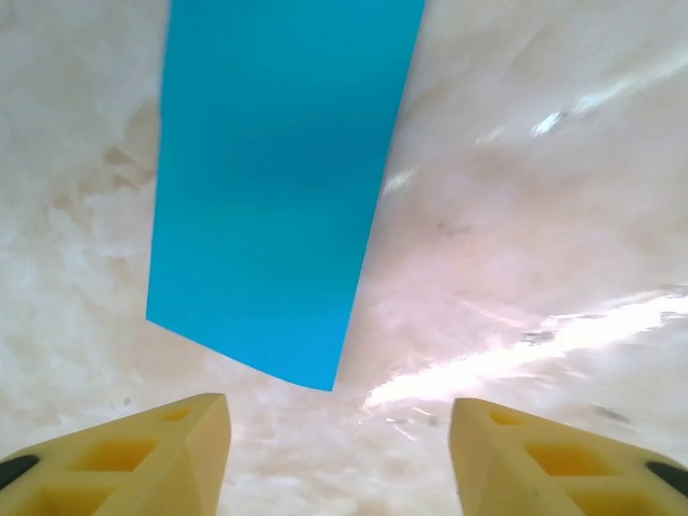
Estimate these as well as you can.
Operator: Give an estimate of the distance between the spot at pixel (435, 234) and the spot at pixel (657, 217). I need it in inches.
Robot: 3.0
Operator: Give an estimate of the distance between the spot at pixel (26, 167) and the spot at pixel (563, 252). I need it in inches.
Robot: 9.2
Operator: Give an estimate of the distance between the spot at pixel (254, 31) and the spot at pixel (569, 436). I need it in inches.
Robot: 6.4
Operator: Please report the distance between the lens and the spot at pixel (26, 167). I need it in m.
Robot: 0.193
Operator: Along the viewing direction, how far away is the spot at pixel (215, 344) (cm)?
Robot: 19.6
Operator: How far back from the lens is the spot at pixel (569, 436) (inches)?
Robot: 2.8
